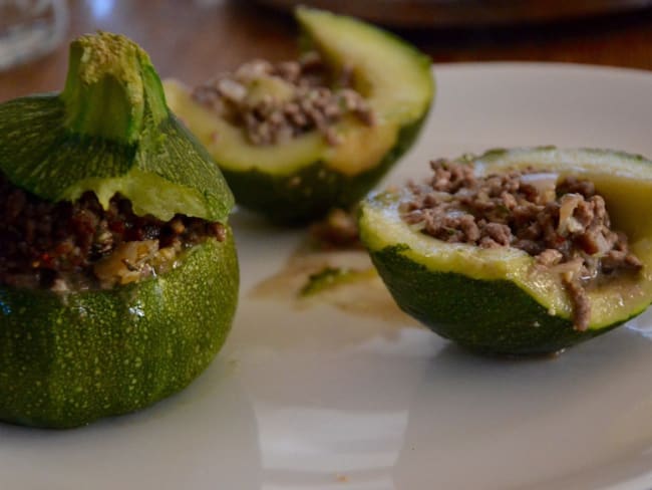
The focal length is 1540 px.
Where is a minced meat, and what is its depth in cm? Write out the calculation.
Location: (526, 222)
Opposite edges: (411, 184), (640, 262)
Size in pixels = √((640 - 411)² + (262 - 184)²) = 242 px
Real size ≈ 6.0 cm
Depth = focal length × real size / size in pixels = 1540 × 6.0 / 242 = 38.2 cm
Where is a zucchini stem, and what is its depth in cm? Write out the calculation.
Location: (111, 88)
Opposite edges: (84, 36), (137, 140)
Size in pixels = √((137 - 84)² + (140 - 36)²) = 117 px
Real size ≈ 2.7 cm
Depth = focal length × real size / size in pixels = 1540 × 2.7 / 117 = 35.5 cm
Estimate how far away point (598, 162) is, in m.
0.407
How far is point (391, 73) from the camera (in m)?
0.486
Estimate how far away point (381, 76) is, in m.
0.484
